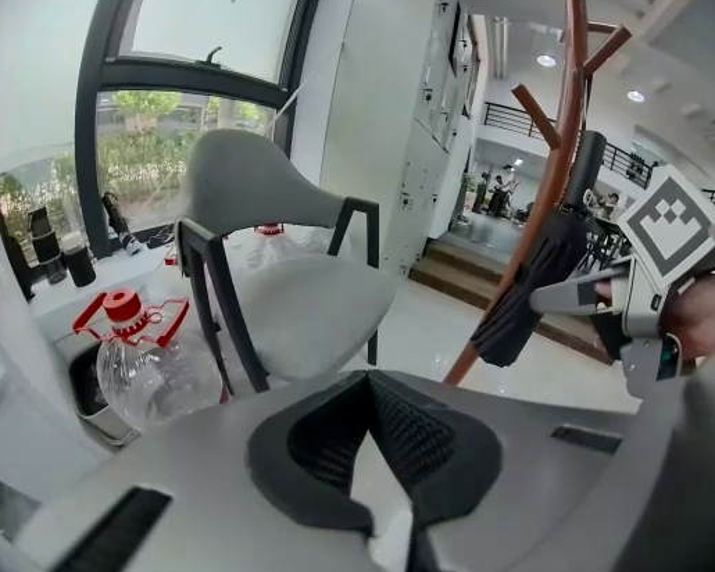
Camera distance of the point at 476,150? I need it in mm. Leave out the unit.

5087

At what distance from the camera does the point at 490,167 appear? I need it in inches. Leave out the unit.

199

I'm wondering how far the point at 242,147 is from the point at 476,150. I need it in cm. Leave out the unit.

712

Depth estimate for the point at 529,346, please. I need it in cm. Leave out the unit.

108

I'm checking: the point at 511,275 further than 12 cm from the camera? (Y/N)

Y

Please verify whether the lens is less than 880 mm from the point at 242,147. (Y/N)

Y

